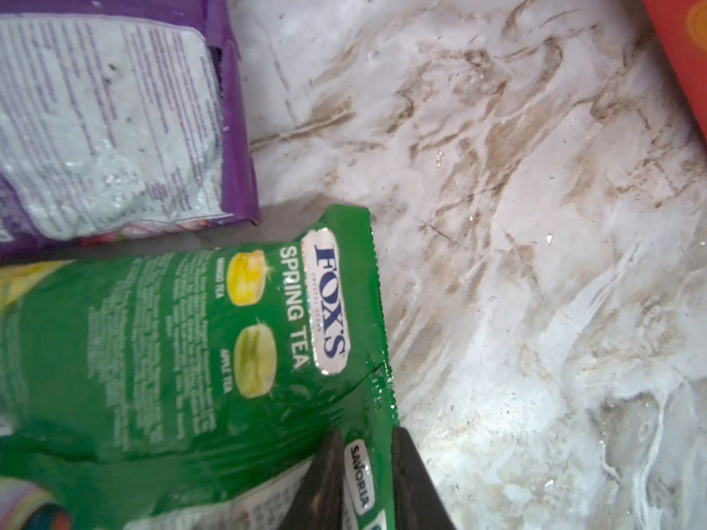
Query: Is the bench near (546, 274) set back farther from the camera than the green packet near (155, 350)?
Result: yes
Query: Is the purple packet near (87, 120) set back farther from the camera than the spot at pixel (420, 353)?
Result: no
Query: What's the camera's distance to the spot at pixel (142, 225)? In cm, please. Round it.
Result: Maybe 10 cm.
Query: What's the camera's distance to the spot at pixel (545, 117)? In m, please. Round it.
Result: Somewhere near 0.13 m.
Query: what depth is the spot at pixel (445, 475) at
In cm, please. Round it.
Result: Looks like 12 cm.
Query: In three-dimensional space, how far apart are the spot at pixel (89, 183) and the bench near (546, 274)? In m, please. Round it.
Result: Just about 0.17 m.
